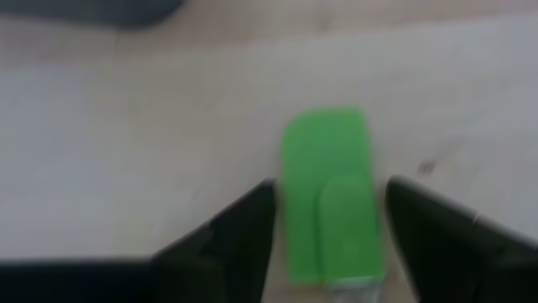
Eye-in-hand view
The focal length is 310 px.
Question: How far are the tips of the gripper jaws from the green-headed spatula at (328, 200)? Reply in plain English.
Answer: My estimate: 0.8 cm.

